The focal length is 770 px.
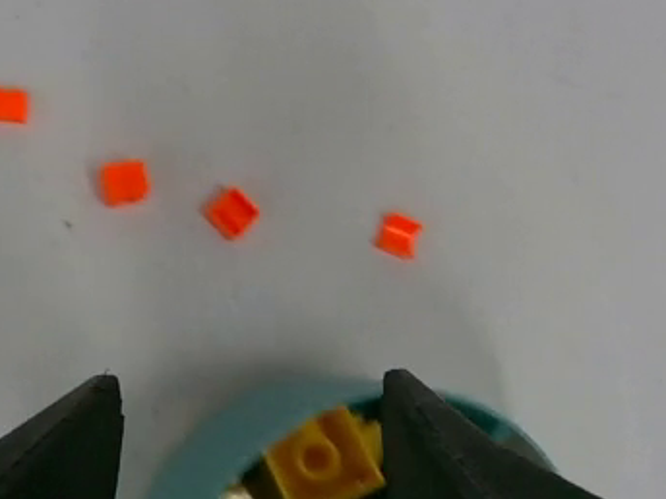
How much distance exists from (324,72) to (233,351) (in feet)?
0.41

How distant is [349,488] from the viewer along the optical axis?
0.23m

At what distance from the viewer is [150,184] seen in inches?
11.85

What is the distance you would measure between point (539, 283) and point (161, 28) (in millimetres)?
208

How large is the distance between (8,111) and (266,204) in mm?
106

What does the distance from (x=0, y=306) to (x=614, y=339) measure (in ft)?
0.95

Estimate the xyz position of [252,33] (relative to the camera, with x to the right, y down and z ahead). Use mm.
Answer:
(-34, -90, 325)

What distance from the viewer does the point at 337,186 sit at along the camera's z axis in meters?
0.34

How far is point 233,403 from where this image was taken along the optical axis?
1.003 feet

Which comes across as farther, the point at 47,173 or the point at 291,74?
the point at 291,74

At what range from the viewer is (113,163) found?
11.64 inches

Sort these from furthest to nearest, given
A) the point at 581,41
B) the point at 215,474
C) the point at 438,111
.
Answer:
the point at 581,41 → the point at 438,111 → the point at 215,474

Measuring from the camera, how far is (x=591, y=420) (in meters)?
0.38

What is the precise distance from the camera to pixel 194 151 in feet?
1.02

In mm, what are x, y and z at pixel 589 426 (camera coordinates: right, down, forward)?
(125, 87, 379)

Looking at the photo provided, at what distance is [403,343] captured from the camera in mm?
341

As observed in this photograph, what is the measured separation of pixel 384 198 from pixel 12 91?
0.522ft

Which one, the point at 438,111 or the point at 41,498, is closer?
the point at 41,498

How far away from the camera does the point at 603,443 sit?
382 millimetres

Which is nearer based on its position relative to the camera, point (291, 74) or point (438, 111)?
point (291, 74)

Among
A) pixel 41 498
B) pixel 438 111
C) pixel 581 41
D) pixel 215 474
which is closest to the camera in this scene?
pixel 41 498

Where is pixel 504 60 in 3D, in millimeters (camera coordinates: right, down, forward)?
(81, -90, 376)

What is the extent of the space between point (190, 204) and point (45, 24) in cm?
8.8
